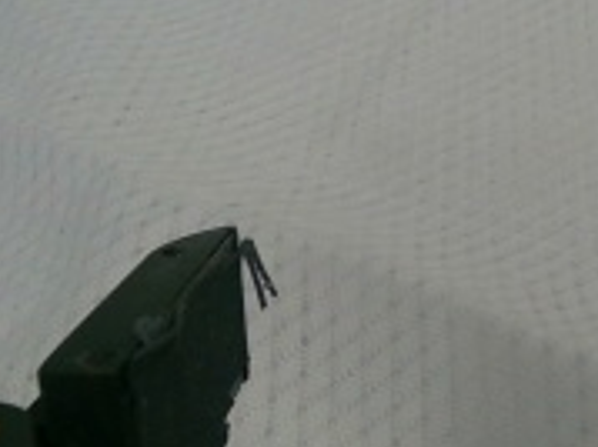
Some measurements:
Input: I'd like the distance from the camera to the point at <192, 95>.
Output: The point at <192, 95> sits about 23.2 centimeters away.
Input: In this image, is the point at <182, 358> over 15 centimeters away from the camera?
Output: no
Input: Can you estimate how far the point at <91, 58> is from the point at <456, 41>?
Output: Just about 11.7 centimeters.
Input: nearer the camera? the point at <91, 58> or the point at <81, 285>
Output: The point at <81, 285>.
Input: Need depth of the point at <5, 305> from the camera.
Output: Somewhere near 19.6 centimeters.
